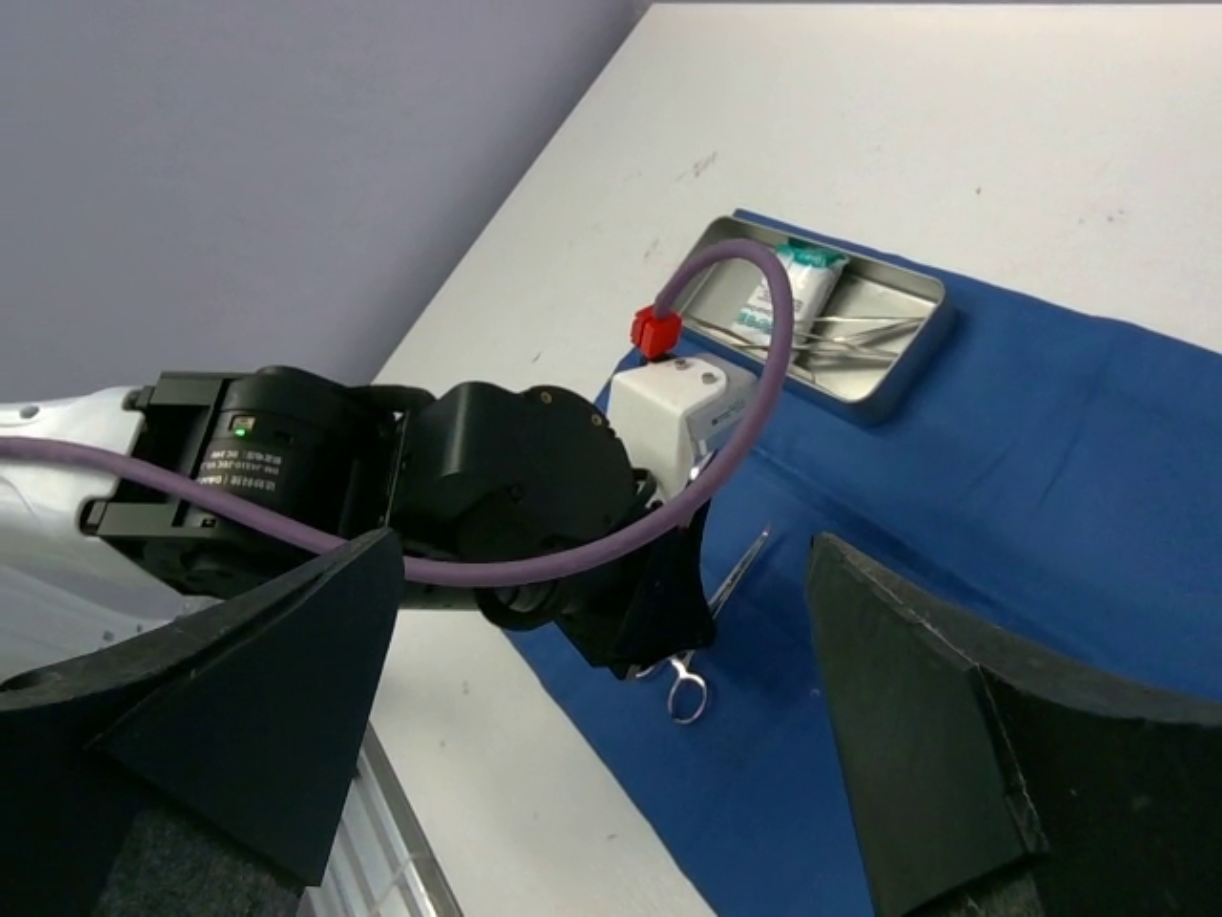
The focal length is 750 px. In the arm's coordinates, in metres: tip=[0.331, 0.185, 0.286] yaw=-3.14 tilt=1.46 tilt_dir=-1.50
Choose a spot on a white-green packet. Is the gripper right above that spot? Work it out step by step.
White-green packet: at (810, 283)
Where the gripper would land: (965, 760)
Error right in the image ≈ -0.023 m
Error up in the image ≈ 0.287 m
Image right, in the arm's axes = (cos(yaw), sin(yaw)) = (cos(-3.14), sin(-3.14)) = (-1.000, -0.002)
Image up, in the arm's axes = (-sin(yaw), cos(yaw)) = (0.002, -1.000)
Move = error right × image right + error up × image up = -0.023 × (-1.000, -0.002) + 0.287 × (0.002, -1.000) = (0.024, -0.287) m
Target = tip + move = (0.331, 0.185) + (0.024, -0.287) = (0.355, -0.102) m
Length of the move = √(0.024² + (-0.287)²) = 0.288 m
Lined up (within 0.02 m)? 0.288 ≥ 0.02, so no
